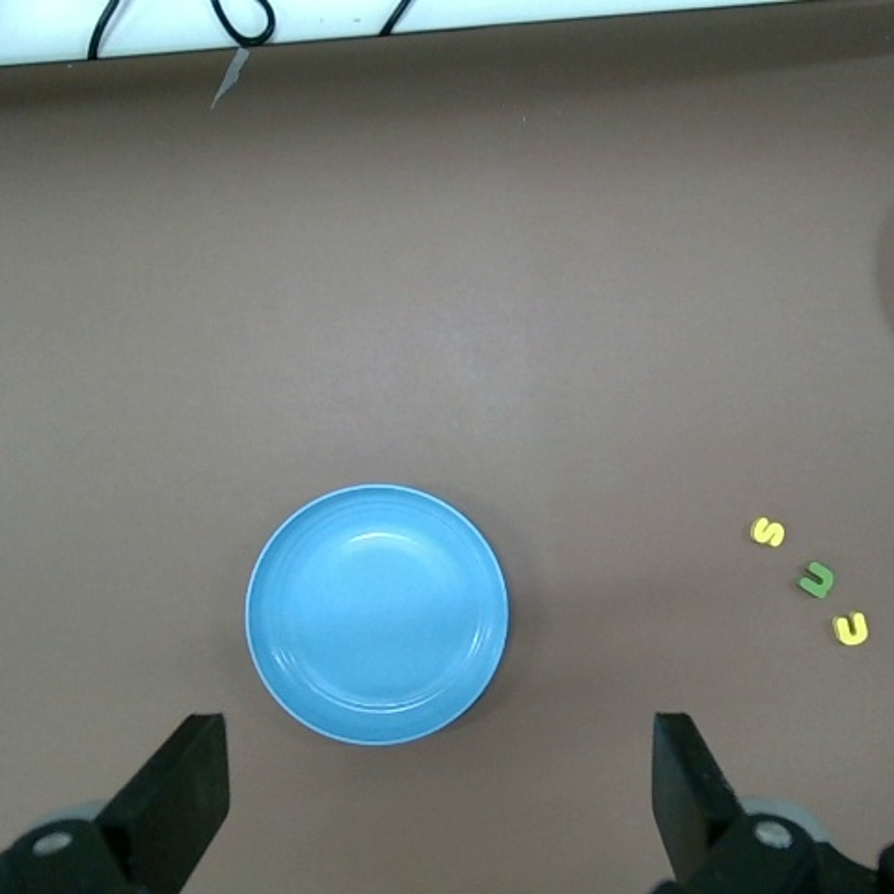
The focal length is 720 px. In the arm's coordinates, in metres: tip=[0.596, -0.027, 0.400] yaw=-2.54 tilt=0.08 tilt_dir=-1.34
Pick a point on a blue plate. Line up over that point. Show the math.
Blue plate: at (377, 596)
Going straight down, the gripper lands at: (462, 528)
Offset right in the picture ~ -0.068 m
Offset up in the picture ~ -0.054 m
Picture right, in the arm's axes = (cos(yaw), sin(yaw)) = (cos(-2.54), sin(-2.54)) = (-0.824, -0.566)
Picture up, in the arm's axes = (-sin(yaw), cos(yaw)) = (0.566, -0.824)
Move = offset right * picture right + offset up * picture up = -0.068 * (-0.824, -0.566) + (-0.054) * (0.566, -0.824) = (0.025, 0.083) m
New position = tip + move = (0.596, -0.027) + (0.025, 0.083) = (0.621, 0.056) m
Length of the move = sqrt(0.025**2 + 0.083**2) = 0.087 m
Lined up before the move (within 0.02 m)? 0.087 >= 0.02, so no
